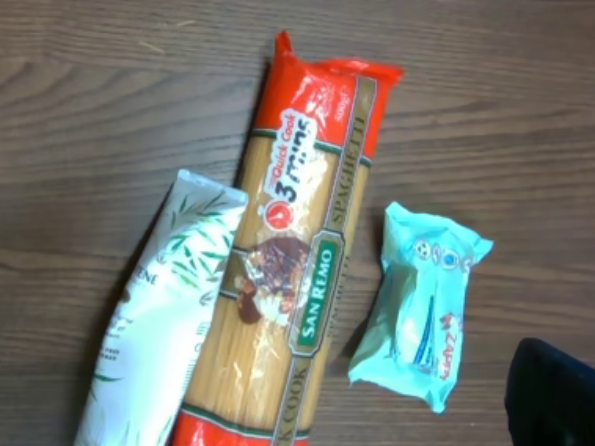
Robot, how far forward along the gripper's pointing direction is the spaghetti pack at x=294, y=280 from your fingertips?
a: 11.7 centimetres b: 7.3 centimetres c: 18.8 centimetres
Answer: c
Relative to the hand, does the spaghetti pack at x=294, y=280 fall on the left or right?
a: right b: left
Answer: a
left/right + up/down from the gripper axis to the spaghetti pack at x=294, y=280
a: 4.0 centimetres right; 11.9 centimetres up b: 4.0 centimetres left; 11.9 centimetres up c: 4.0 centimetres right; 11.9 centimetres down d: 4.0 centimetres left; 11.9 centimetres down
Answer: c
